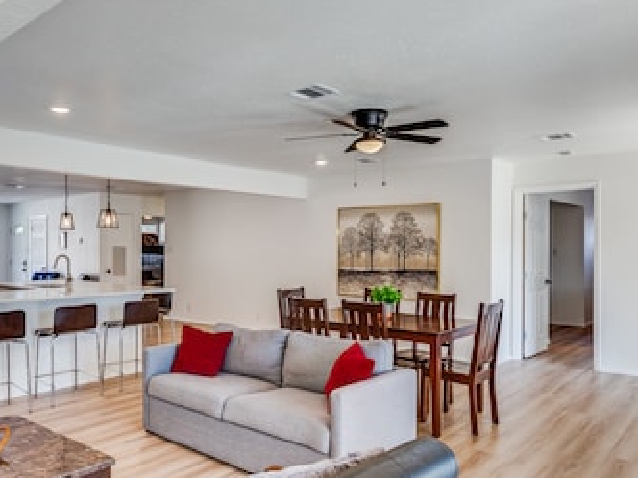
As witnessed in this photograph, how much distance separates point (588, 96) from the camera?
388 centimetres

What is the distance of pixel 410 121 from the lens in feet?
15.3

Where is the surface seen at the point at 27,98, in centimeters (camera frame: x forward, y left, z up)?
(377, 207, 99)

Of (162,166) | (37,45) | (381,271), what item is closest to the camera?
(37,45)

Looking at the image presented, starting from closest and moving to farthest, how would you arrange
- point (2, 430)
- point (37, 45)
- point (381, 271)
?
1. point (2, 430)
2. point (37, 45)
3. point (381, 271)

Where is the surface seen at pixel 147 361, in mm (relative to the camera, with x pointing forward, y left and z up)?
(3912, 1264, -898)

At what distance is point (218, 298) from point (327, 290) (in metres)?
2.30

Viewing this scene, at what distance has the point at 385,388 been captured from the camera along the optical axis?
3.20m

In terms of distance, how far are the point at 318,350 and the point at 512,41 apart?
215 cm

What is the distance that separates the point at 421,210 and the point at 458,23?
14.9 feet

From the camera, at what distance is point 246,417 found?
10.6 ft

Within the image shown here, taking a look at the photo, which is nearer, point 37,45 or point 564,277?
point 37,45

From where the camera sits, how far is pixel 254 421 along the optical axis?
320 cm

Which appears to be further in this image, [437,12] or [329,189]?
[329,189]

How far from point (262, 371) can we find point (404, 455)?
8.37ft

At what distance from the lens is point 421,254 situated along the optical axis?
7.06 m

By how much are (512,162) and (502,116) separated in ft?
8.42

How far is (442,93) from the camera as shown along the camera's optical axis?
3.79 m

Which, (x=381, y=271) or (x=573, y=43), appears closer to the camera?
(x=573, y=43)

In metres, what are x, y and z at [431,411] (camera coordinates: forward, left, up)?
(4.29, -0.86, -1.35)

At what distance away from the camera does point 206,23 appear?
101 inches

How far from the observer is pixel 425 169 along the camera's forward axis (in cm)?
708

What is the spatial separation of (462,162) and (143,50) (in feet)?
15.3
